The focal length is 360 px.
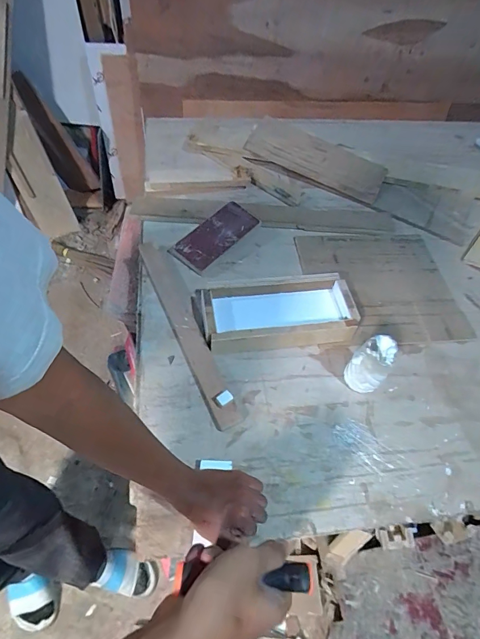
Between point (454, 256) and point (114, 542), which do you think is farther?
point (114, 542)

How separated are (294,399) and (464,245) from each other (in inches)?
21.76

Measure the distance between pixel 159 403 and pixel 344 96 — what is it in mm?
1421

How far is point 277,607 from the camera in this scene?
282mm

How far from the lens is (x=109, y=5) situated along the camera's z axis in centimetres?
122.3

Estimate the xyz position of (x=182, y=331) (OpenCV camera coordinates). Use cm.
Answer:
(-10.7, 2.2, 67.1)

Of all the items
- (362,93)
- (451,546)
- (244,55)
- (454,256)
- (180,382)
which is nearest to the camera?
(180,382)

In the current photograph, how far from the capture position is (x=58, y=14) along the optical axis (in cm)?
123.1

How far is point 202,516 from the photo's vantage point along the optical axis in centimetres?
45.4

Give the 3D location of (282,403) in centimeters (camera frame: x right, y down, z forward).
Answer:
(7.2, 14.4, 62.1)

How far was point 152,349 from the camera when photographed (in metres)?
0.658

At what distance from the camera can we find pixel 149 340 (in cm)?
67.0

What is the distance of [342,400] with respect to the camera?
63.0 centimetres

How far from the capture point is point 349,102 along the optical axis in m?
1.456

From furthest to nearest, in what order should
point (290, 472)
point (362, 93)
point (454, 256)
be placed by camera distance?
point (362, 93), point (454, 256), point (290, 472)

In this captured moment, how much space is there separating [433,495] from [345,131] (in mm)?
961

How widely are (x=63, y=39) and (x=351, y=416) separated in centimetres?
158.1

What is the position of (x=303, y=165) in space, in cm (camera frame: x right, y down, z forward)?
(16.5, -40.3, 94.4)

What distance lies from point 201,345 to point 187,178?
0.469 m

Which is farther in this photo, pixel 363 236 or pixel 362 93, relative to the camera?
pixel 362 93

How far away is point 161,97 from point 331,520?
1481 millimetres

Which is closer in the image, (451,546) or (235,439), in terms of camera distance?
(235,439)

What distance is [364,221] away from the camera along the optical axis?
86.4 cm
